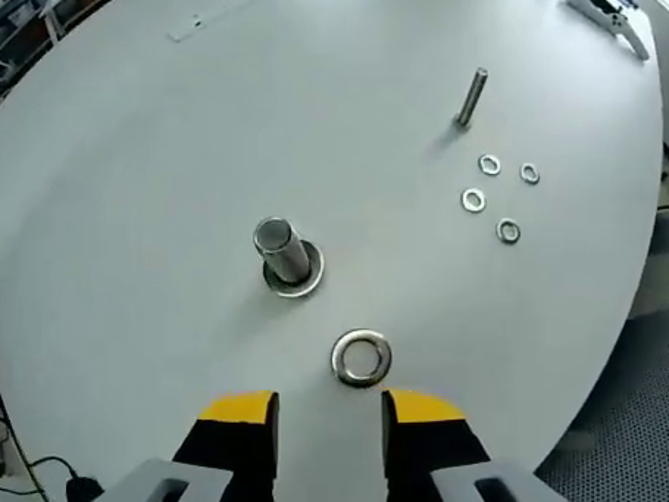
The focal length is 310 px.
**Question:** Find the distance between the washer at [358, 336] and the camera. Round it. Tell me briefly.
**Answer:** 7 inches, roughly.

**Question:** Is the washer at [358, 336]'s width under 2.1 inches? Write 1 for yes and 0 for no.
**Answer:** 1

